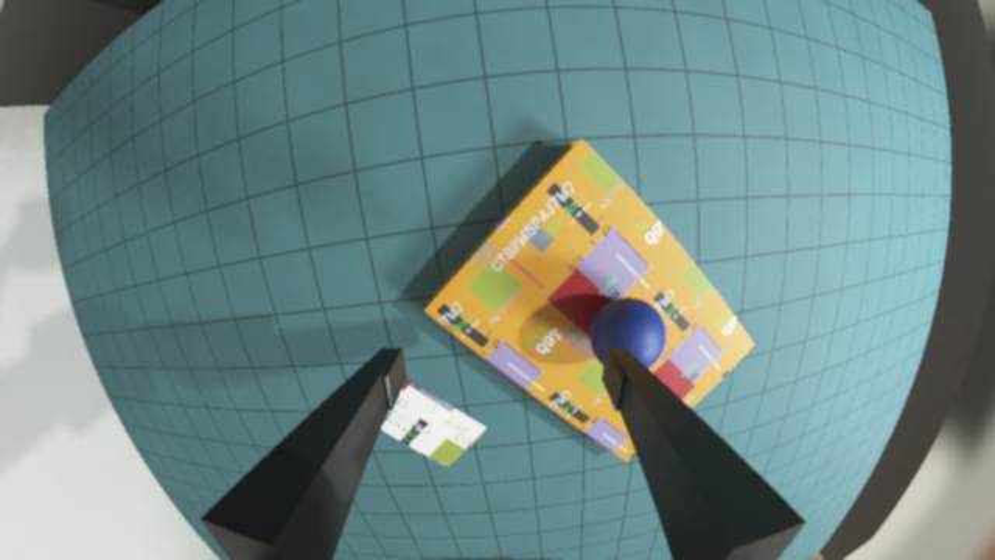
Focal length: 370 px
How much distance separates the camera from the ball? In centimetres, please.
Answer: 17.4 cm
you're the gripper. is the card less than 6 cm from your fingertips? (Y/N)
Answer: N
Distance of the book from the gripper fingertips? In centimetres, please.
Answer: 7.2 cm
Looking at the gripper, is point <855, 240> off to its left or its right?
Answer: right
How far are you from point <711, 311>? Measure from the fingertips. In centimetres, please.
Answer: 14.9 cm
What forward advance puts the fingertips level with point <785, 204>? In centimetres, please.
Answer: 8.3 cm
